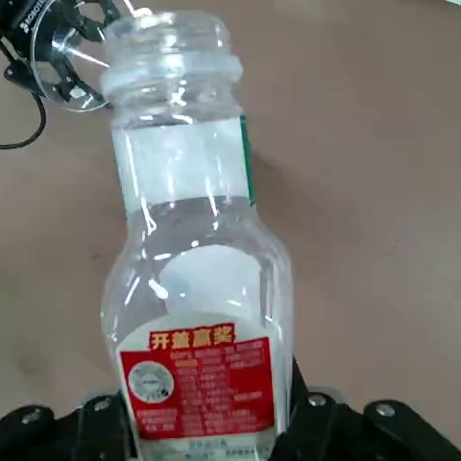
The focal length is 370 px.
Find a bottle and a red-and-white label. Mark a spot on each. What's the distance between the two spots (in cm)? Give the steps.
Bottle: at (197, 304), depth ≈ 10.0 cm
Red-and-white label: at (201, 383), depth ≈ 10.1 cm
Difference in the image plane ≈ 2.2 cm
Depth difference = 10.1 − 10.0 = 0.1 cm
Distance = √(difference in the image plane² + depth difference²) = √(2.2² + 0.1²) = 2.2 cm
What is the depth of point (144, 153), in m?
0.103
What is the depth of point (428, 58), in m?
0.603
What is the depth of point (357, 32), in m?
0.636
